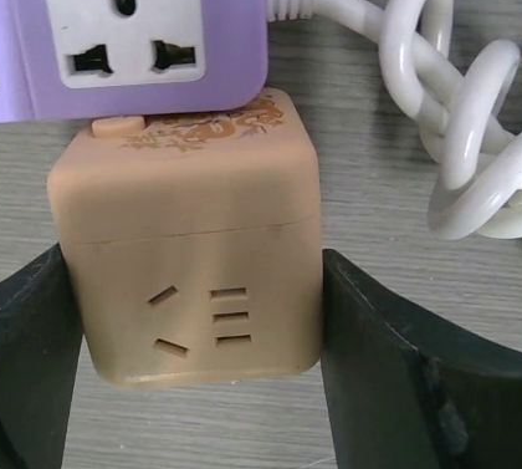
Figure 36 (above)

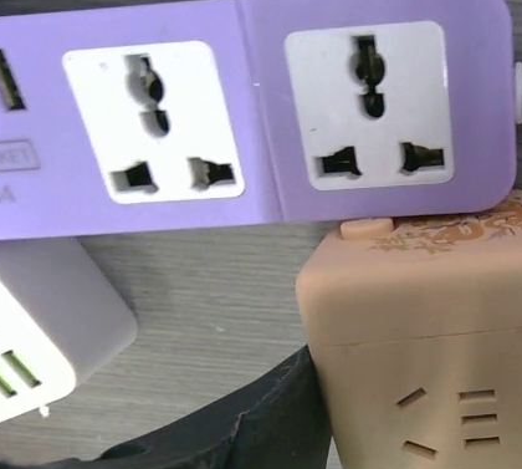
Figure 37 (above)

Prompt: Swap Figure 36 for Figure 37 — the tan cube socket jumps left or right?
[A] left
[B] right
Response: B

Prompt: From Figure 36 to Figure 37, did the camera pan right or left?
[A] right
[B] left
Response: B

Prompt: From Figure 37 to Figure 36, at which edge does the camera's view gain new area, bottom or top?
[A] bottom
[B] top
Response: A

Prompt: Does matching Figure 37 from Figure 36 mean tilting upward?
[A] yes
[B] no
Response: A

